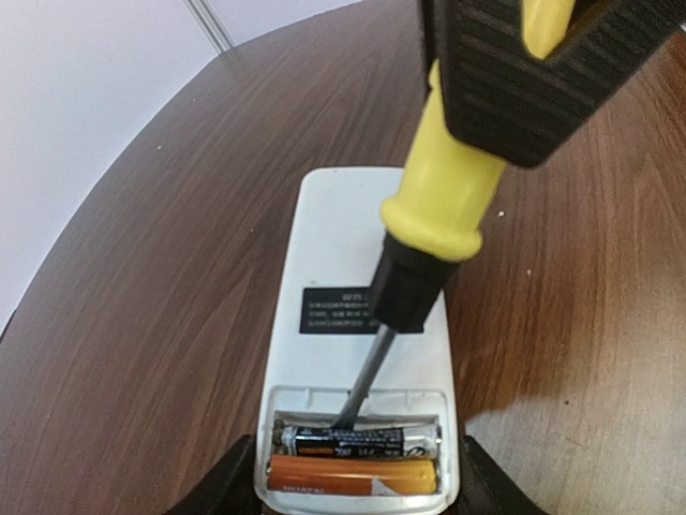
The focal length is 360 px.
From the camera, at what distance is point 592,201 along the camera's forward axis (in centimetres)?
12.4

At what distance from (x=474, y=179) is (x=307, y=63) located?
1.171ft

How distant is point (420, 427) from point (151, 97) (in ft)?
2.202

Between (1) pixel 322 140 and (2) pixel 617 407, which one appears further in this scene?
(1) pixel 322 140

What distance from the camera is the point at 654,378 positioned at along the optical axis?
0.267ft

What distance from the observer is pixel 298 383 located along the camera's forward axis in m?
0.094

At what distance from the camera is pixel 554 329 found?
10.5 cm

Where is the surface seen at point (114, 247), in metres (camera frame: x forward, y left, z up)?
(0.277, 0.214, 0.019)

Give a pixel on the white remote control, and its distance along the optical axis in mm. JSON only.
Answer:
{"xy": [354, 247], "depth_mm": 124}

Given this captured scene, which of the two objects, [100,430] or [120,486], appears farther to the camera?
[100,430]

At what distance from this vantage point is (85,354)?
20.5 centimetres

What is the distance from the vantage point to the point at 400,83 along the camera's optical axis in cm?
23.4

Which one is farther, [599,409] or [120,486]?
[120,486]

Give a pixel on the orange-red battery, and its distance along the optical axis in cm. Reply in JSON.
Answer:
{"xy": [354, 474], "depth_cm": 8.0}

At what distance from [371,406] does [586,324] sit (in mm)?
75

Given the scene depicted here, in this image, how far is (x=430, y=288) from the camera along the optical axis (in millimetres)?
63

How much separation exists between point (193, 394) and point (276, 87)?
0.301m

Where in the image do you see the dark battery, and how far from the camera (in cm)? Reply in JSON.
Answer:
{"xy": [364, 440], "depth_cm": 8.6}

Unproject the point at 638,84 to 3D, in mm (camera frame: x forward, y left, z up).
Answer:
(148, -170, 109)

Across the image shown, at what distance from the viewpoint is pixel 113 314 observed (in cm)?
21.5
